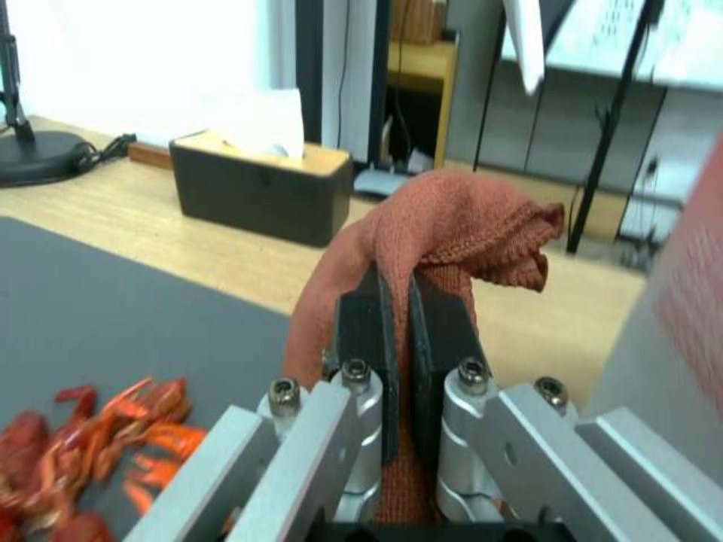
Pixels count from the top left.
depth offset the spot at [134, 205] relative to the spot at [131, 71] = -12.3 cm.
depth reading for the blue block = Not in this picture.
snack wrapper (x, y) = Not in view.
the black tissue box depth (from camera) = 48.4 cm.
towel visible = 1.
